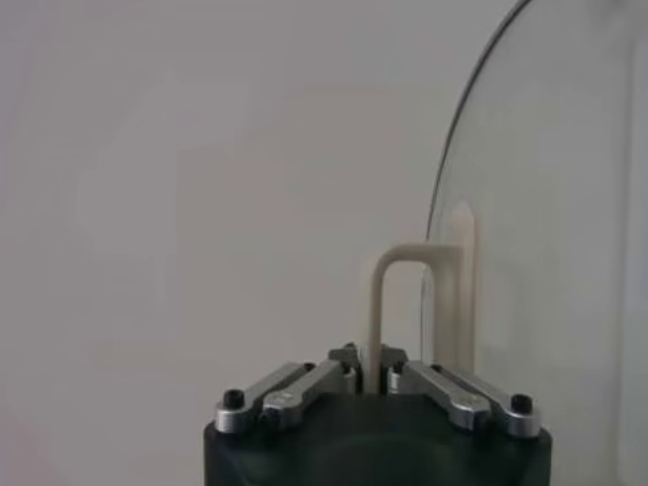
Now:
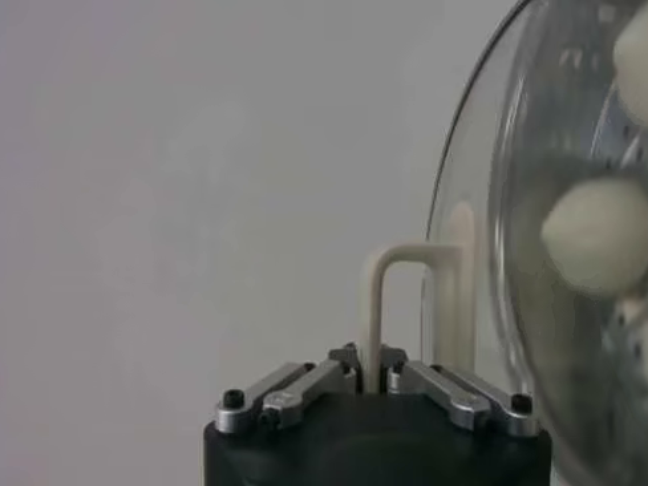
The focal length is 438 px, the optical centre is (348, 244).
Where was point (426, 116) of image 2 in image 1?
out of view
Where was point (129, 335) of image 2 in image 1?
[163, 126]
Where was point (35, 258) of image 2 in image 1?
[71, 59]
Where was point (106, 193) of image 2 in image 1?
out of view
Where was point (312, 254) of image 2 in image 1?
[330, 33]
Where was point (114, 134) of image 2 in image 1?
out of view
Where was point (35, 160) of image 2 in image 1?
out of view
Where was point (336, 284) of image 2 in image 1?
[355, 62]
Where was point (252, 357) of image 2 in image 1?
[279, 139]
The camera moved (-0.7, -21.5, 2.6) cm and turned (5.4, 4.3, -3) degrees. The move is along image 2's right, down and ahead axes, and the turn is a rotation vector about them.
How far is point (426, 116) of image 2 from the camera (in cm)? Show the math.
Same point in image 1: out of view, so can't triangulate
Estimated depth ≈ 51.6 cm
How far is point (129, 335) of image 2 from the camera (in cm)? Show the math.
Same point in image 1: (163, 126)
Lens distortion: small
Corrected for the turn = (163, 126) rotated by (-5.4, -4.3, 3) degrees = (133, 156)
Shift in y = 156 - 335 = -179 px
Pixels from centre = 156 - 244 = -88 px
Depth = (focal length * move down - pixels from centre * move ahead) / shift = (438 * (-21.5) - (-88) * 2.6) / (-179) = (-9417 - (-228.8)) / (-179) = -9188.2 / (-179) = 51.3 cm
